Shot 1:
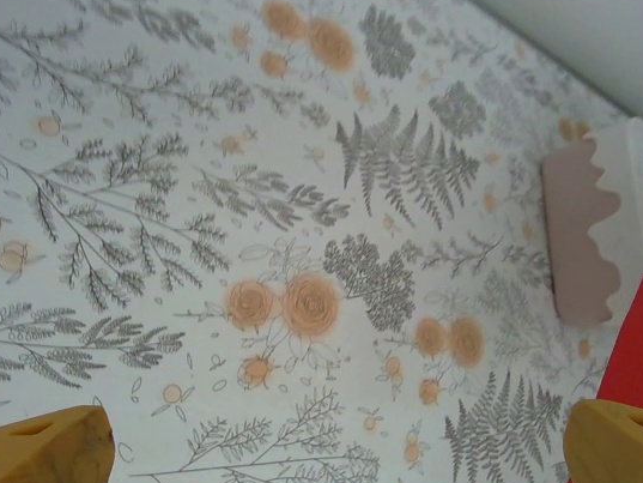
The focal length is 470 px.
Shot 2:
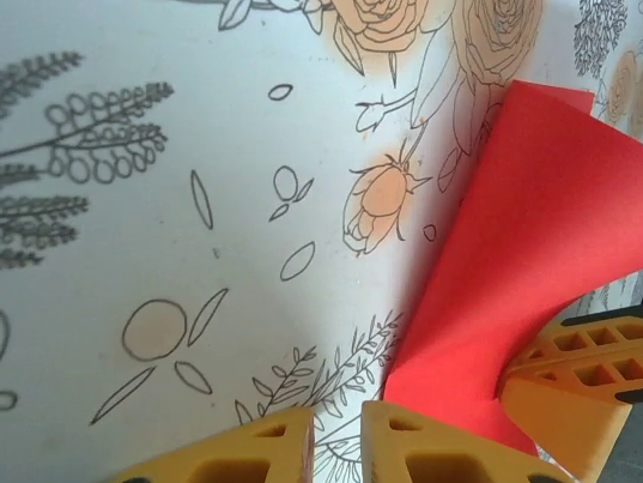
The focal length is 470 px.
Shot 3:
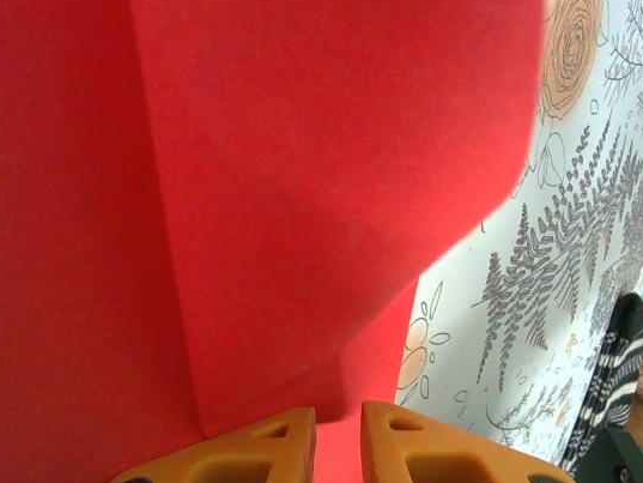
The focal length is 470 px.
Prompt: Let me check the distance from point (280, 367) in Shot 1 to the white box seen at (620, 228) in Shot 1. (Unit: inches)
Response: My estimate is 12.6 in.

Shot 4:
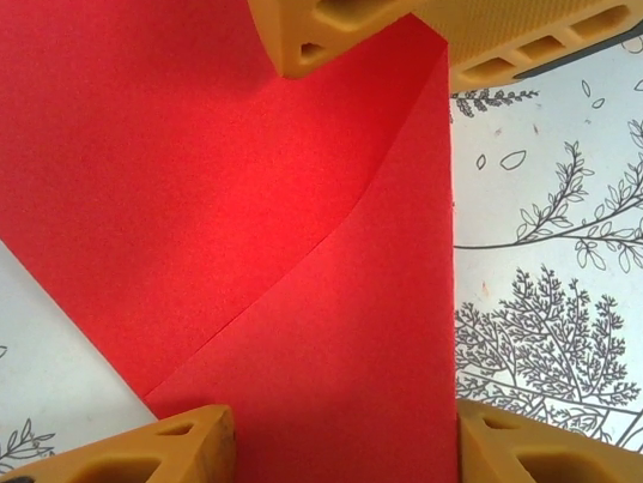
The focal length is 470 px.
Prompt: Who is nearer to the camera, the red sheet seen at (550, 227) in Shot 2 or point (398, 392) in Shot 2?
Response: The red sheet seen at (550, 227) in Shot 2 is the nearer one.

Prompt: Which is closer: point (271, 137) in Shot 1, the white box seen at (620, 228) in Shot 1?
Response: It looks like point (271, 137) in Shot 1 is nearer.

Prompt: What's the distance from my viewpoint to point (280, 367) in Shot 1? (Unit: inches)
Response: Point (280, 367) in Shot 1 sits about 11.1 in away.

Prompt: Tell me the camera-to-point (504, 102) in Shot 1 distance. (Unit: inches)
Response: That's 18.3 in.

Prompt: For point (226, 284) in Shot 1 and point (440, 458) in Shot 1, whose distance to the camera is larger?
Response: It would be point (440, 458) in Shot 1.

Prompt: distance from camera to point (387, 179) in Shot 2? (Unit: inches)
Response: 3.6 in or so.

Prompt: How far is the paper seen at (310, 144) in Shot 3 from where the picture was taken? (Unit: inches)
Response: About 2.8 in from the camera.

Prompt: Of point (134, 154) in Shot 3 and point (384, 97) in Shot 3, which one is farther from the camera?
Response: The farther one is point (384, 97) in Shot 3.

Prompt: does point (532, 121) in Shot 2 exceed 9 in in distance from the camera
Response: no

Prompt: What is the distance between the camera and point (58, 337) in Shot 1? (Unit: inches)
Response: Around 8.7 in.

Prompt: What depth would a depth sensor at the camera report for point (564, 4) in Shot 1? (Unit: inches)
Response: Approximately 20.9 in.

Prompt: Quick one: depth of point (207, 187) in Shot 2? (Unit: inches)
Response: Maybe 2.5 in.

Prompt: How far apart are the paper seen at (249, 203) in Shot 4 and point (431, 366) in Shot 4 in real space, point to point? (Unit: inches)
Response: I'd say 2.0 in.

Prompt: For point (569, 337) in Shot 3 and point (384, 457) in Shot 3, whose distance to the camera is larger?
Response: Point (569, 337) in Shot 3, it's more distant.

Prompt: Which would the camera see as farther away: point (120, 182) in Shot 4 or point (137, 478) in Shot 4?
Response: The farther one is point (120, 182) in Shot 4.

